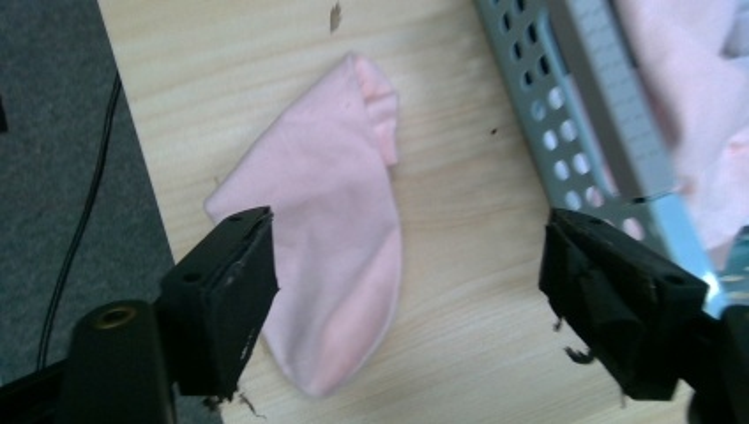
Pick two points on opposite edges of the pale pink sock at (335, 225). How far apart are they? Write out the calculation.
Physical span ~ 9.7 cm
Edge pixels: (254, 145), (398, 288)
Apparent span = sqrt((398 - 254)**2 + (288 - 145)**2) = 203 px
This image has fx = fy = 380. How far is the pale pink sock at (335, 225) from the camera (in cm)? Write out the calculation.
Distance = focal length * physical span / apparent span = 380 * 9.7 / 203 = 18.2 cm
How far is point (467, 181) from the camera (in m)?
0.198
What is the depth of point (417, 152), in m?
0.197
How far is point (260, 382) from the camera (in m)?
0.182
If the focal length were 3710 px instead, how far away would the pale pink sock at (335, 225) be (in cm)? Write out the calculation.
Distance = focal length * physical span / apparent span = 3710 * 9.7 / 203 = 177.3 cm
